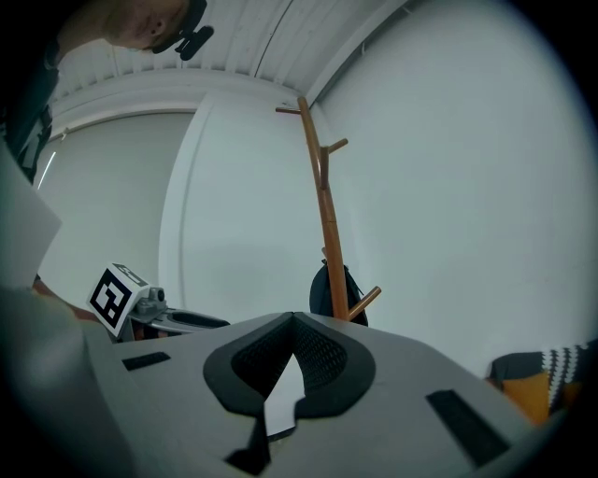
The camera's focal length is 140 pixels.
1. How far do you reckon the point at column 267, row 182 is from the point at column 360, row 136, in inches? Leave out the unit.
25.2
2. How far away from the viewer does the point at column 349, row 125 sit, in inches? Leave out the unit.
30.3
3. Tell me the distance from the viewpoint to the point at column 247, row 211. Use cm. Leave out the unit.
64.9
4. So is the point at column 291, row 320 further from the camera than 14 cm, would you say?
nope
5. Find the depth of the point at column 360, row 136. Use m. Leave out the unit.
0.721
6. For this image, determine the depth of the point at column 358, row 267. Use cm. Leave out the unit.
79.3
